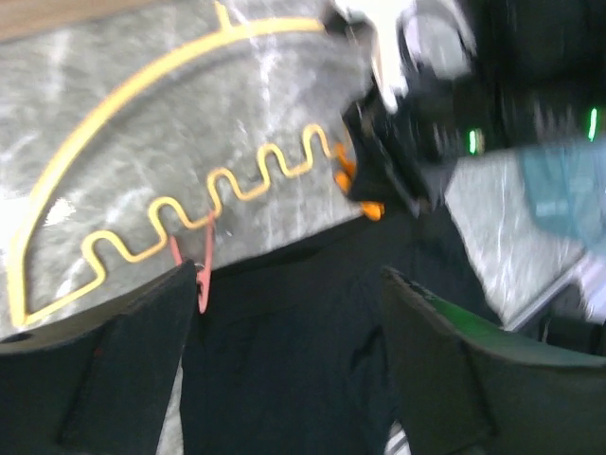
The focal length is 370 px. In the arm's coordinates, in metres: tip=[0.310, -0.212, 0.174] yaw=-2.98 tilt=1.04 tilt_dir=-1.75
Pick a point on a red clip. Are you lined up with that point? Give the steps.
Red clip: at (203, 279)
Where the gripper would land if lowered straight down: (194, 264)
Offset right in the image ≈ 0.006 m
Offset up in the image ≈ -0.012 m
Image right, in the arm's axes = (cos(yaw), sin(yaw)) = (cos(-2.98), sin(-2.98)) = (-0.987, -0.161)
Image up, in the arm's axes = (-sin(yaw), cos(yaw)) = (0.161, -0.987)
Move = offset right × image right + offset up × image up = 0.006 × (-0.987, -0.161) + (-0.012) × (0.161, -0.987) = (-0.008, 0.011) m
Target = tip + move = (0.310, -0.212) + (-0.008, 0.011) = (0.302, -0.201) m
Distance to move = √((-0.008)² + 0.011²) = 0.014 m
Lined up (within 0.02 m)? 0.014 < 0.02, so yes
